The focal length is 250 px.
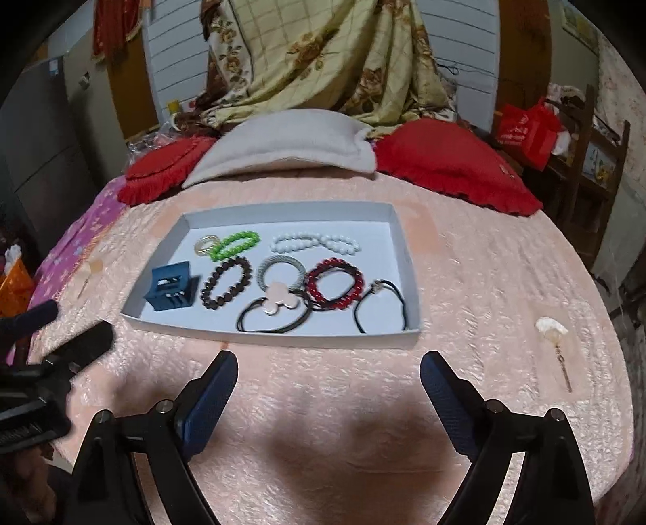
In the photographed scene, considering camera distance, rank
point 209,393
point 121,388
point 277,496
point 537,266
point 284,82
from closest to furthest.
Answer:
point 209,393 < point 277,496 < point 121,388 < point 537,266 < point 284,82

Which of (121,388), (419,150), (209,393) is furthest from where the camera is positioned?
(419,150)

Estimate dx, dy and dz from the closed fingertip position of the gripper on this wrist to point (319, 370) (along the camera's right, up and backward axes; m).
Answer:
(-0.006, -0.038, -0.084)

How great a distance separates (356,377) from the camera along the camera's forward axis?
0.676ft

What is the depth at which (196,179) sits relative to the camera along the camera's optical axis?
1.534ft

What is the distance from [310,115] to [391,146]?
197 mm

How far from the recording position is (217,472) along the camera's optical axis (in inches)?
5.92

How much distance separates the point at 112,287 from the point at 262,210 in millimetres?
283

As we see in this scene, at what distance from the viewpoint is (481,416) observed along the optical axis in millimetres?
62

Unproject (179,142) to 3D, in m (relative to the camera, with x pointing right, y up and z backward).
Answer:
(-0.420, 0.418, -0.539)

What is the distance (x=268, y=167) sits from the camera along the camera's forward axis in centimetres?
45.7

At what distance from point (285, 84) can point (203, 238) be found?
2.725 ft

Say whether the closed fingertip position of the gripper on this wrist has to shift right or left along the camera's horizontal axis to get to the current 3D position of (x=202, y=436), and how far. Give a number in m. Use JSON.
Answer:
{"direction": "left", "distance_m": 0.043}

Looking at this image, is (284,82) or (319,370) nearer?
(319,370)

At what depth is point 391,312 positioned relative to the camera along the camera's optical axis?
0.249 metres

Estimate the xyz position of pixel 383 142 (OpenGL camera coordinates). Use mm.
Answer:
(141, 350, -518)

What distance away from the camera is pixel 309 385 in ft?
0.670

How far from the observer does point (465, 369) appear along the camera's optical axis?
19.9 cm

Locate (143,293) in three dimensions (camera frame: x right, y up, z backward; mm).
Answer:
(-244, -8, -269)

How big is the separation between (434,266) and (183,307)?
31.2 cm

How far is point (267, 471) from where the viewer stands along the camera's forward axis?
0.504 ft

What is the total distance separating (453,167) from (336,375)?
0.435 m

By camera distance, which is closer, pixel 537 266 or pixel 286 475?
pixel 286 475

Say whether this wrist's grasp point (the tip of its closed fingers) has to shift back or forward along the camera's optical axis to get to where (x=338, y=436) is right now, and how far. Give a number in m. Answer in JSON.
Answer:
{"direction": "forward", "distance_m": 0.044}

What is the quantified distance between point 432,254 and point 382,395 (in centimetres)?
19.6

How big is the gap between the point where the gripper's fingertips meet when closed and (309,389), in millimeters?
90

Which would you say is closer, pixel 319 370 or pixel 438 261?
pixel 319 370
